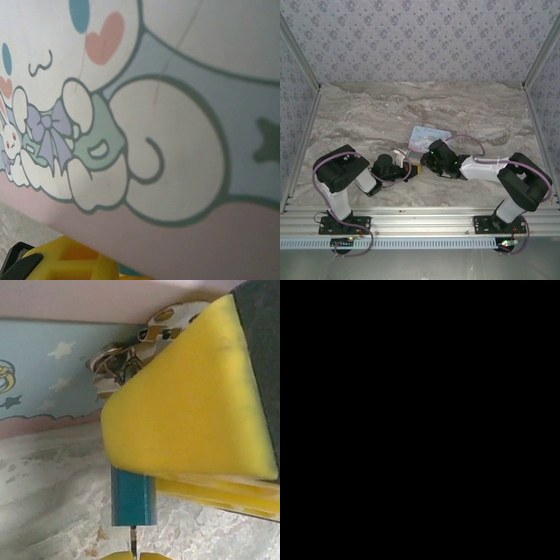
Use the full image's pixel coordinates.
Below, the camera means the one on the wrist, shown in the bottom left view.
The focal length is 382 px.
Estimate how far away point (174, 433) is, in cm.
6.9
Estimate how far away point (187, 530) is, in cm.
15.5
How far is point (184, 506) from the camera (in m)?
0.161
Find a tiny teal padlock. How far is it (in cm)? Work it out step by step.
Location: (132, 496)
Opposite edges: (112, 496), (155, 496)
Apparent size = 155 - 112 = 43 px
Physical size: about 1.1 cm
Distance from the camera = focal length * physical size / apparent size = 382 * 1.1 / 43 = 9.8 cm
